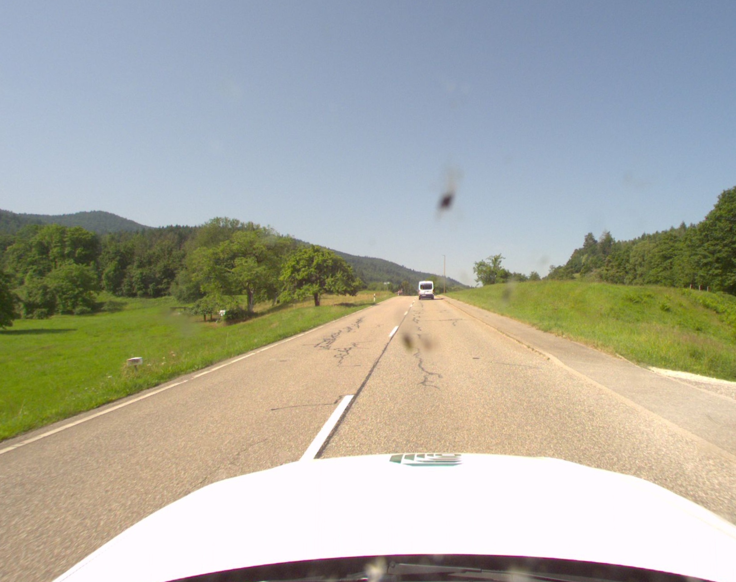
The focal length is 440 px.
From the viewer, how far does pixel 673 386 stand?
6407mm

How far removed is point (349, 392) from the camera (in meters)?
6.90

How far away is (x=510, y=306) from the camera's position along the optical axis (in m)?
25.6

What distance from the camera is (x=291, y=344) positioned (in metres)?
14.2

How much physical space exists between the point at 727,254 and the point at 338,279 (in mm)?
49249

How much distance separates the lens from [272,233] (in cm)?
6062

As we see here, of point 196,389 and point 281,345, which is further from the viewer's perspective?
point 281,345

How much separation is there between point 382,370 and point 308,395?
1.93 m

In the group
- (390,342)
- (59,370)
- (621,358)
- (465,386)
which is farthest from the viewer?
(59,370)

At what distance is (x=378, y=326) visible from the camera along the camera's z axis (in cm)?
1935

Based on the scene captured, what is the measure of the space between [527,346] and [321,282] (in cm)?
3451

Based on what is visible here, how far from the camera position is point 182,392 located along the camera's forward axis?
7.93 m

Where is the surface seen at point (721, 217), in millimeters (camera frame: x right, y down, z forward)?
(47185, -9603, 53390)

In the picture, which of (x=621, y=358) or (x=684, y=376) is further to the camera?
(x=621, y=358)

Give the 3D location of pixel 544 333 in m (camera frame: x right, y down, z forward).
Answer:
(5.81, 1.38, 13.80)

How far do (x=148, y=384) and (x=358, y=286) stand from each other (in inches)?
1333

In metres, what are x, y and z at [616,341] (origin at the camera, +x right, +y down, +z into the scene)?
(6.12, 1.24, 10.19)

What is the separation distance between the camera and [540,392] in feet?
20.7

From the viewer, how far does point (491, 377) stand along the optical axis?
7506 millimetres

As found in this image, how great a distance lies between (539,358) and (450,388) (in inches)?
144

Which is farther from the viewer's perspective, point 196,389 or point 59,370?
point 59,370

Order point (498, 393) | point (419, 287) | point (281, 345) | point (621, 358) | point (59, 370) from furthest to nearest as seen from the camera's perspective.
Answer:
point (419, 287)
point (59, 370)
point (281, 345)
point (621, 358)
point (498, 393)

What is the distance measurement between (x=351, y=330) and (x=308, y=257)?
2528 centimetres
